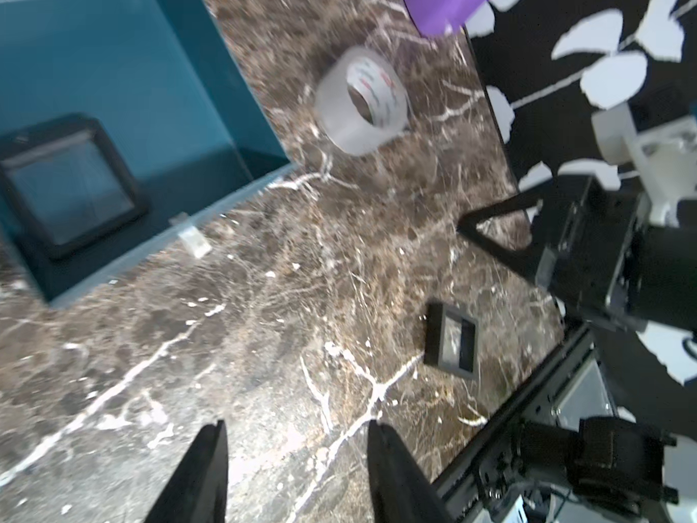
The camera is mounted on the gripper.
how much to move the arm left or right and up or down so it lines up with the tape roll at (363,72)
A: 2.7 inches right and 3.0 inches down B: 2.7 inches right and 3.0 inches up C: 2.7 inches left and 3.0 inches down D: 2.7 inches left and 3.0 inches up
B
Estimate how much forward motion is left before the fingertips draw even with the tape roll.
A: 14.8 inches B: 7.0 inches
A
